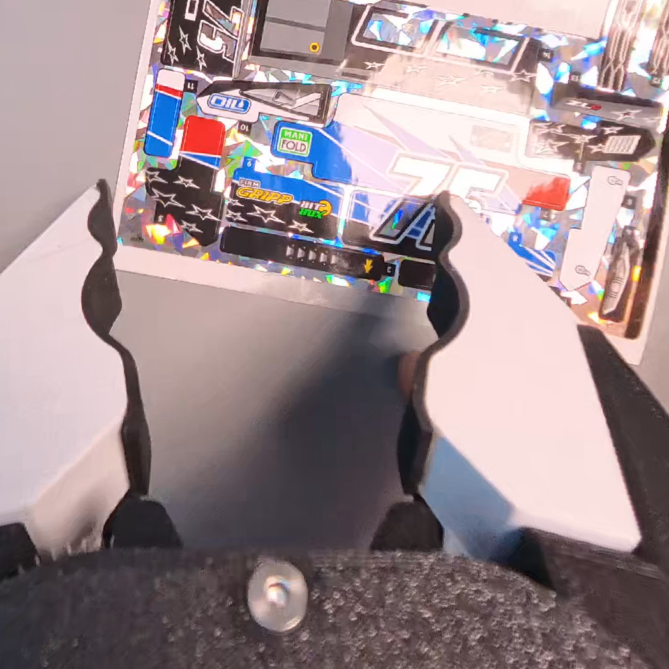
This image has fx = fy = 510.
distance camera to the spot at pixel [94, 117] - 13.3cm
depth reading for the spot at pixel [97, 22] - 12.7cm
the spot at pixel [53, 77] observed depth - 12.9cm
the spot at pixel [125, 119] camera range - 13.4cm
the spot at pixel [87, 147] / the spot at pixel [300, 98] distance - 6.4cm
the spot at pixel [300, 98] range from camera - 13.9cm
the spot at pixel [248, 49] depth from viewpoint - 13.4cm
sensor-to-spot at pixel [87, 147] distance - 13.5cm
